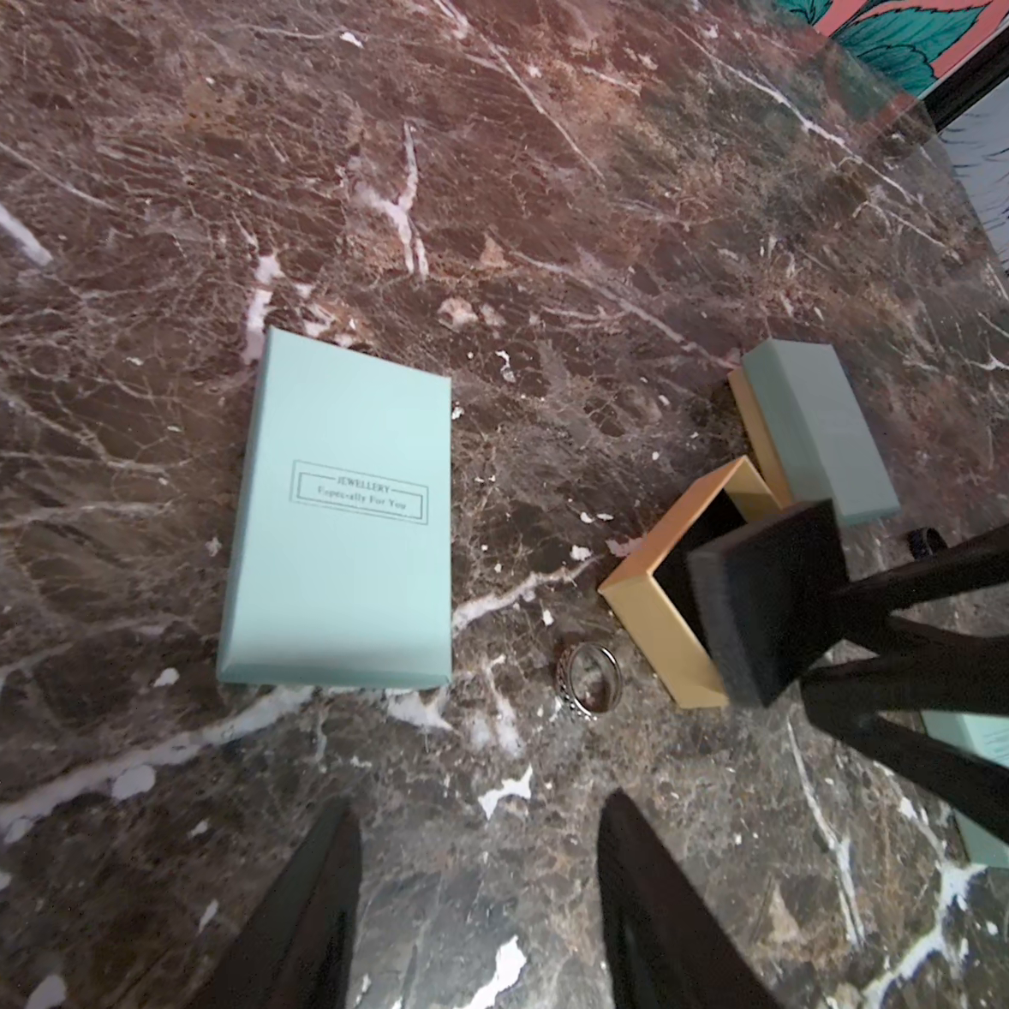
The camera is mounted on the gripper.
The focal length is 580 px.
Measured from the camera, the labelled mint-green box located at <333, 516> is one hundred thirty-seven millimetres away.
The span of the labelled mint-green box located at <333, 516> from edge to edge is fifty-one millimetres.
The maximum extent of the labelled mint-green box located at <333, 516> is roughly eighty millimetres.
